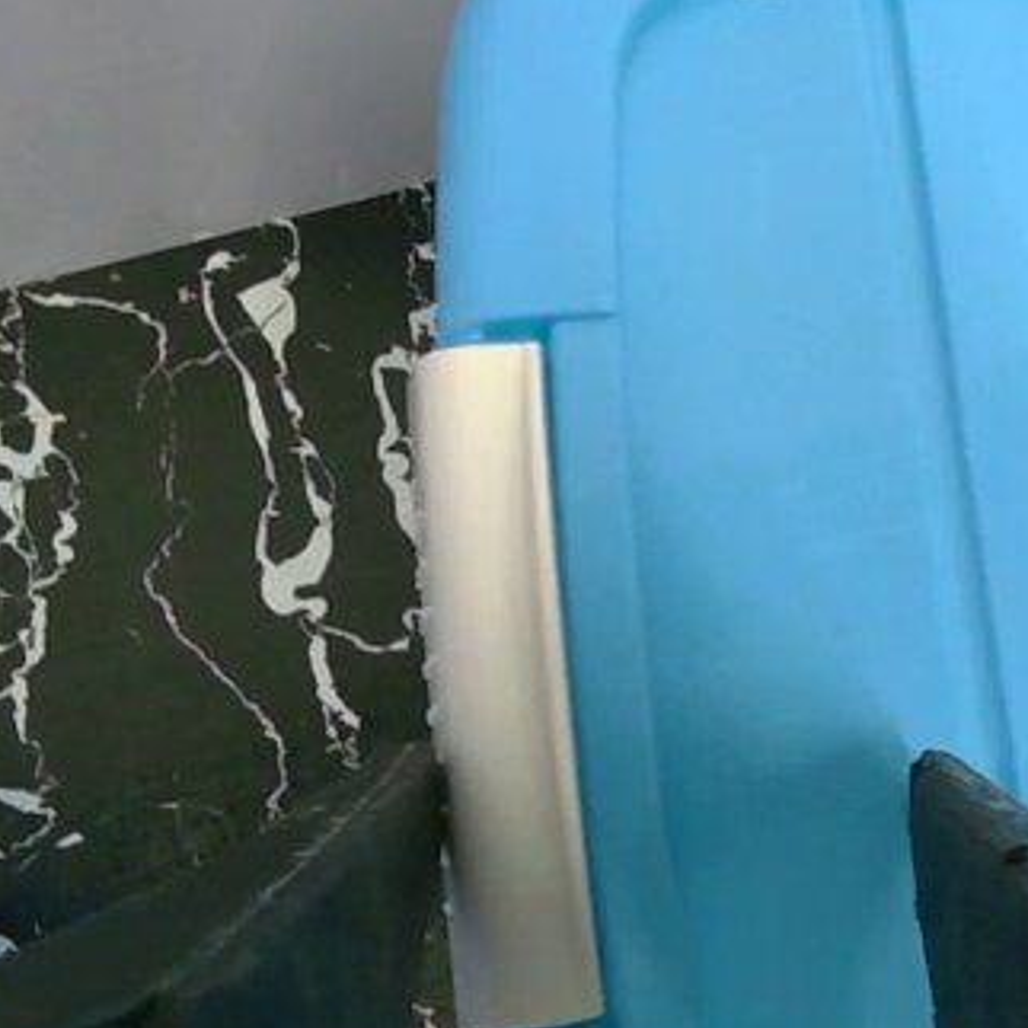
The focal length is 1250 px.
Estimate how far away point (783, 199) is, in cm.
16.4
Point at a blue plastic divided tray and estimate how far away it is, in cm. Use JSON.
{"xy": [984, 225], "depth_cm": 16.6}
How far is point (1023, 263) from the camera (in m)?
0.17
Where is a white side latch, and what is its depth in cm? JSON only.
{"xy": [525, 943], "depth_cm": 13.9}
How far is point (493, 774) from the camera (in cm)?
14.1
